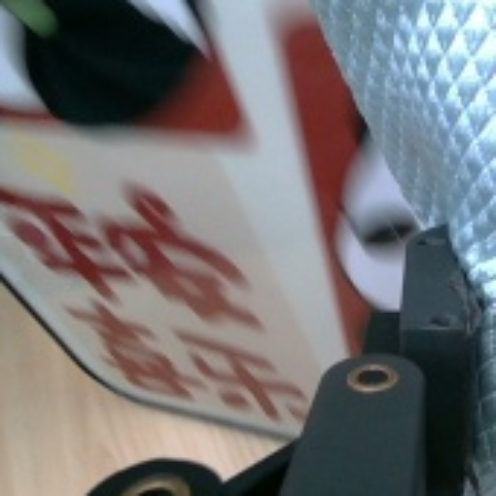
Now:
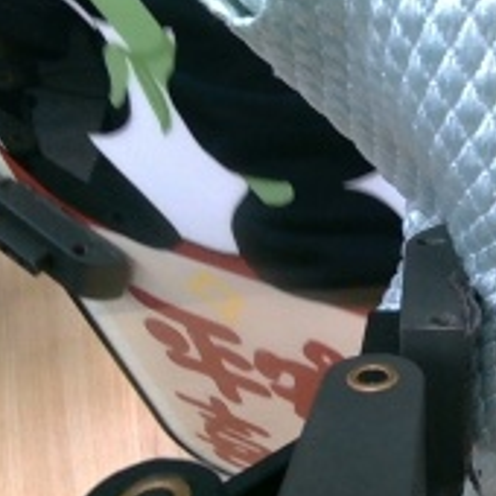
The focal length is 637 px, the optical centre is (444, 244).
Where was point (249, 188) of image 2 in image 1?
[12, 12]
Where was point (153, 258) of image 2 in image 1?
out of view
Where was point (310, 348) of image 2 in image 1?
[134, 198]
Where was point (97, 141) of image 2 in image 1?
out of view
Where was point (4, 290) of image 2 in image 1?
out of view
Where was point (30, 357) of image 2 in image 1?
out of view
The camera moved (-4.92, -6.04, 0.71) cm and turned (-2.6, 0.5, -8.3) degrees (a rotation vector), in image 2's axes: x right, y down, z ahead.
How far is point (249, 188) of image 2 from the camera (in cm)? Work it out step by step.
Match in image 1: (12, 12)
Lens distortion: too large to triangulate
Depth ≈ 13.1 cm
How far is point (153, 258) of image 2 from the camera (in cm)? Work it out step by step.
Match in image 1: out of view, so can't triangulate
Depth ≈ 16.9 cm
